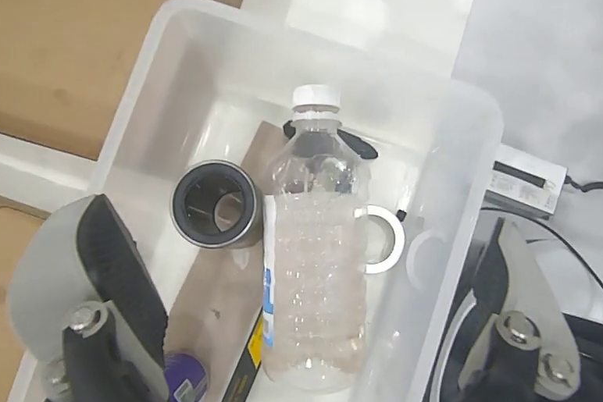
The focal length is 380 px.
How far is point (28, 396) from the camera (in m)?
0.178
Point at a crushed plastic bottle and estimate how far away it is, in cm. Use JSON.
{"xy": [313, 257], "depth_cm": 20.6}
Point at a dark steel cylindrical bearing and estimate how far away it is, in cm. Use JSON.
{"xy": [215, 205], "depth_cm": 24.2}
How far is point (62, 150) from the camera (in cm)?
29.3
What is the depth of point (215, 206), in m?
0.241
